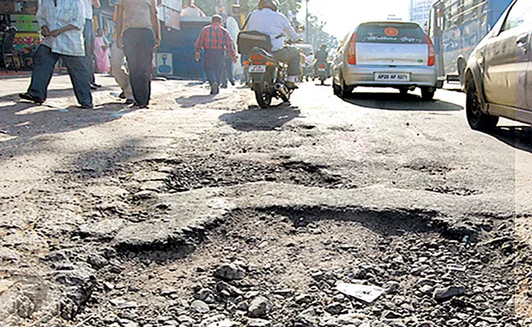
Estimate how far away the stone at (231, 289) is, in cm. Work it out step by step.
Edges: (216, 283), (242, 295)
Real size ≈ 10.2 cm
Size in pixels = √((242 − 216)² + (295 − 283)²) = 29 px
Focal length ≈ 550 px
Distance = focal length × real size ÷ size in pixels = 550 × 10.2 ÷ 29 = 193.4 cm
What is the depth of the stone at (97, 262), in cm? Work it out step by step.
Edges: (87, 258), (107, 263)
Real size ≈ 8.1 cm
Size in pixels = √((107 − 87)² + (263 − 258)²) = 21 px
Distance = focal length × real size ÷ size in pixels = 550 × 8.1 ÷ 21 = 212.1 cm
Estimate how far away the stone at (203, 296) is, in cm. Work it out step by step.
Edges: (194, 294), (215, 301)
Real size ≈ 7.8 cm
Size in pixels = √((215 − 194)² + (301 − 294)²) = 22 px
Distance = focal length × real size ÷ size in pixels = 550 × 7.8 ÷ 22 = 195.0 cm
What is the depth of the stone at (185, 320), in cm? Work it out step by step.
Edges: (176, 317), (194, 322)
Real size ≈ 5.9 cm
Size in pixels = √((194 − 176)² + (322 − 317)²) = 19 px
Distance = focal length × real size ÷ size in pixels = 550 × 5.9 ÷ 19 = 170.8 cm
